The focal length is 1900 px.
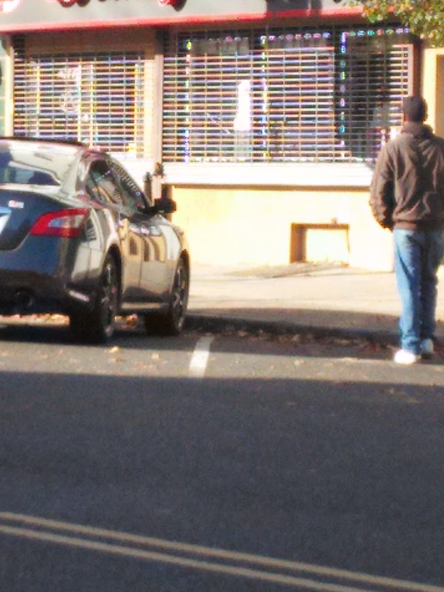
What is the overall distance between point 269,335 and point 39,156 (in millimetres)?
2523

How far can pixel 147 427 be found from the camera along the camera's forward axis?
945cm

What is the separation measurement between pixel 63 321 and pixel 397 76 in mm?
6547

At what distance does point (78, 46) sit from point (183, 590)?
724 inches

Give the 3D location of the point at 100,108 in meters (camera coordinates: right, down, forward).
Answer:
(-1.52, -2.34, 23.71)

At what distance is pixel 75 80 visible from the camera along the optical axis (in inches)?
942

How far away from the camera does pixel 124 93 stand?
23.4 meters

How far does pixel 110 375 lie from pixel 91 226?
182cm

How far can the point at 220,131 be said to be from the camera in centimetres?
2259

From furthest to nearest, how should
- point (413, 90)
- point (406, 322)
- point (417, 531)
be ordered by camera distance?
point (413, 90)
point (406, 322)
point (417, 531)

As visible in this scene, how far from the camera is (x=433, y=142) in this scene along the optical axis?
1335 cm

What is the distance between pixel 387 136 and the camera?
21.1m

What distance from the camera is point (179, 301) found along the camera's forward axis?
15.2 meters

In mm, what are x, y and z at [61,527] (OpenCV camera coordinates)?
(-585, 842, 6887)

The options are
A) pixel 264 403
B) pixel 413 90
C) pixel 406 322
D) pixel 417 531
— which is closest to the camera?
pixel 417 531

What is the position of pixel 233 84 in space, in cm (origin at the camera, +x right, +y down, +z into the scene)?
(13, -250, 2241)

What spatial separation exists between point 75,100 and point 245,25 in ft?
9.32

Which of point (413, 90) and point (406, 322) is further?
point (413, 90)

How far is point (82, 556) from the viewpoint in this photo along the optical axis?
641 cm

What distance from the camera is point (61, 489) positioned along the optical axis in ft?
25.1

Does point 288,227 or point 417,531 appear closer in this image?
point 417,531

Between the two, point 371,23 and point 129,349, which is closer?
point 129,349

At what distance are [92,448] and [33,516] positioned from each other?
1668 millimetres
